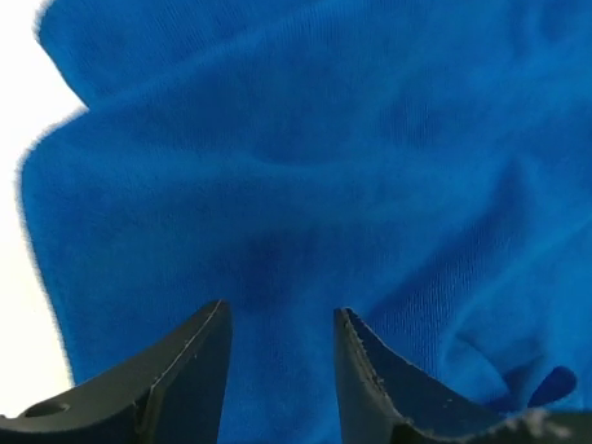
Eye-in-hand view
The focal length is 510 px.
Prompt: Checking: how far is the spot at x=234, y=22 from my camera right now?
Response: 17.4 centimetres

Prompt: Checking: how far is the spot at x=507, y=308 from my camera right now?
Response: 23.4 centimetres

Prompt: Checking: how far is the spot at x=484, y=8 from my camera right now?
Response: 19.9 centimetres

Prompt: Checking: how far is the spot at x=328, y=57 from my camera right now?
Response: 18.3 centimetres

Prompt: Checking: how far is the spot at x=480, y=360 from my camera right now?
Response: 23.3 centimetres

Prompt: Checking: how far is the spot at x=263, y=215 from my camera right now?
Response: 18.7 centimetres

